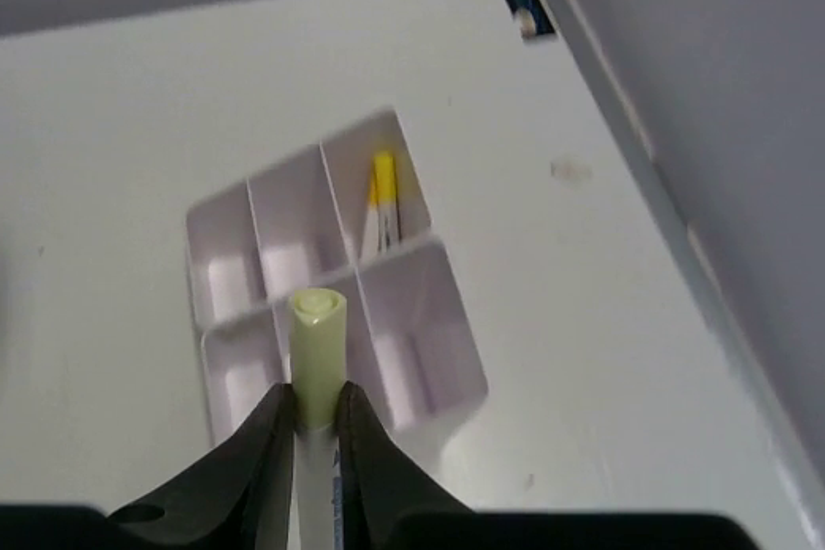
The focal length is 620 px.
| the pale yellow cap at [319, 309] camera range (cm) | 13 |
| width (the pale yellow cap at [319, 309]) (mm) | 12 |
